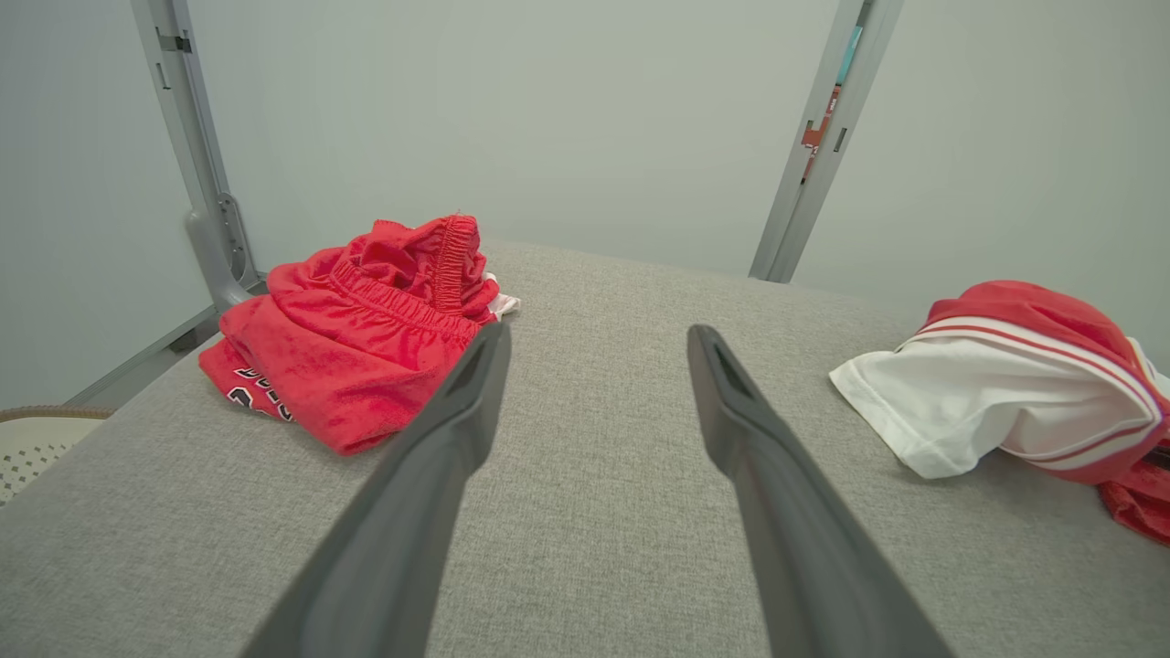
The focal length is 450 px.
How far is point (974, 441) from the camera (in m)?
0.229
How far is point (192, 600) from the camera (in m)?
0.164
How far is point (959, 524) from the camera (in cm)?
22.5
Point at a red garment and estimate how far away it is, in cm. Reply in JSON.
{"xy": [335, 355], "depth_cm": 22.6}
